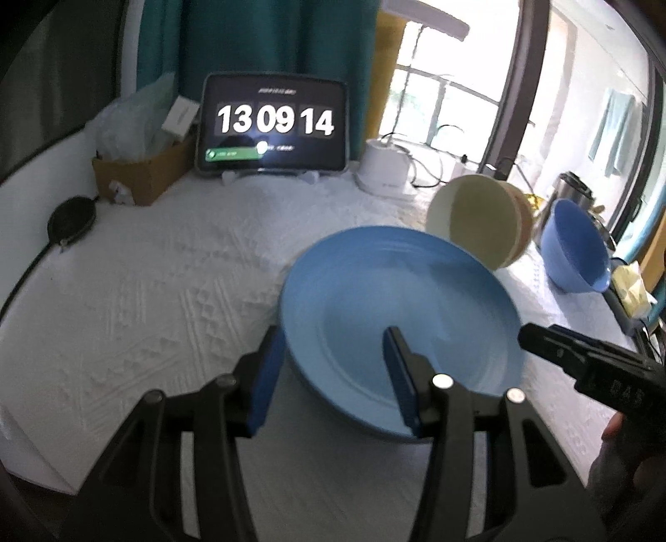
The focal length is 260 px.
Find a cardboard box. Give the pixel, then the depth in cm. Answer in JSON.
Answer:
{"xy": [141, 171], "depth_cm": 23.8}

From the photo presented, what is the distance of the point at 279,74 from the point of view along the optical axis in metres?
0.321

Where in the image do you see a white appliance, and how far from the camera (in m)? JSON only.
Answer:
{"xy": [383, 166], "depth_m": 0.394}

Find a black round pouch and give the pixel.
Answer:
(70, 219)

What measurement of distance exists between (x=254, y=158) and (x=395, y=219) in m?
0.227

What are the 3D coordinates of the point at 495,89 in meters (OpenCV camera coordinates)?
(1.337, -1.465, 1.350)

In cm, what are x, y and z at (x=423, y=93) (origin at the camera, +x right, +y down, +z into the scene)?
(70.4, -133.7, 151.0)

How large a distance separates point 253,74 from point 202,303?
0.363m

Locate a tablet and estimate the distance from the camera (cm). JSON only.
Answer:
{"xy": [272, 121], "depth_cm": 34.2}

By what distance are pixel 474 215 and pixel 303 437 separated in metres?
0.292

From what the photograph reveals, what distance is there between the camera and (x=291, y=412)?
0.460 feet

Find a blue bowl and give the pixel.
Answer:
(575,246)

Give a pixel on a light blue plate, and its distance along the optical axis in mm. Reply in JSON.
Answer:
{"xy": [400, 317], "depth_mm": 194}

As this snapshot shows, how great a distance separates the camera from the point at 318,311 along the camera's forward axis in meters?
0.174

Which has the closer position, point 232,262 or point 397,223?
point 232,262

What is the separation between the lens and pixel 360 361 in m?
0.156

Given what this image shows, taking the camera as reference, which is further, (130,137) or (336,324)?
(130,137)

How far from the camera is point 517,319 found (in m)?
0.163

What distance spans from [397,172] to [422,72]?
1.732 m

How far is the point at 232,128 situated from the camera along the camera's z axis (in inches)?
12.81

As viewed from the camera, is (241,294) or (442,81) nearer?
(241,294)

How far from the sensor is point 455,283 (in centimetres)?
21.5

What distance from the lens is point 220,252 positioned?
0.761ft
